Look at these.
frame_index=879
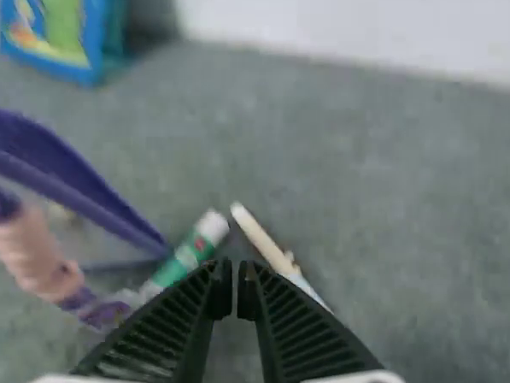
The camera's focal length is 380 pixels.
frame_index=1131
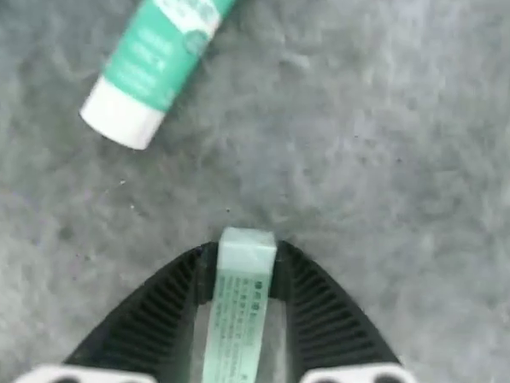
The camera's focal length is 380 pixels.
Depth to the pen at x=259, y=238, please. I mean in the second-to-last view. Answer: Around 29 centimeters.
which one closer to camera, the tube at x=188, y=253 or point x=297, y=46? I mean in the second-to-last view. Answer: The tube at x=188, y=253.
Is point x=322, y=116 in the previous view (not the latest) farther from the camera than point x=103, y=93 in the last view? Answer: Yes.
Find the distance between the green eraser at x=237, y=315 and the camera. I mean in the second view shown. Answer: Around 12 centimeters.
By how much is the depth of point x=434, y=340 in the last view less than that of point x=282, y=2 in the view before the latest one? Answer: 31 centimeters.
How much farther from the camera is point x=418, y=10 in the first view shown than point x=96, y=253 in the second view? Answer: 25 centimeters.
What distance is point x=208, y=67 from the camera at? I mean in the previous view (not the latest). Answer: Around 48 centimeters.
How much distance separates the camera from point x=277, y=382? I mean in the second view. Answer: Around 13 centimeters.
